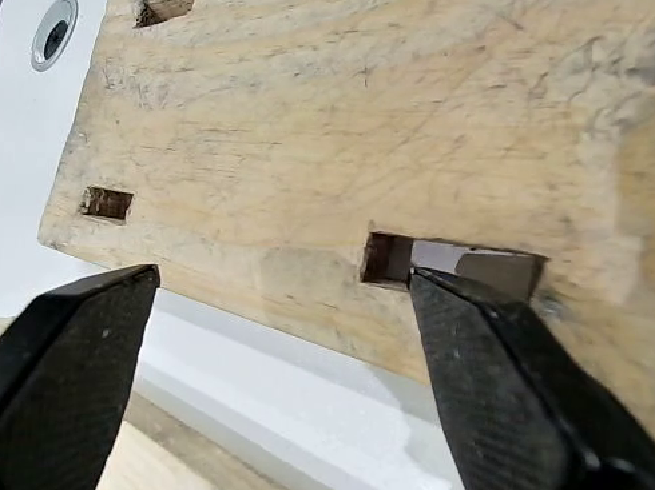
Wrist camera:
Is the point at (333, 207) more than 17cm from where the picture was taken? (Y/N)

N.

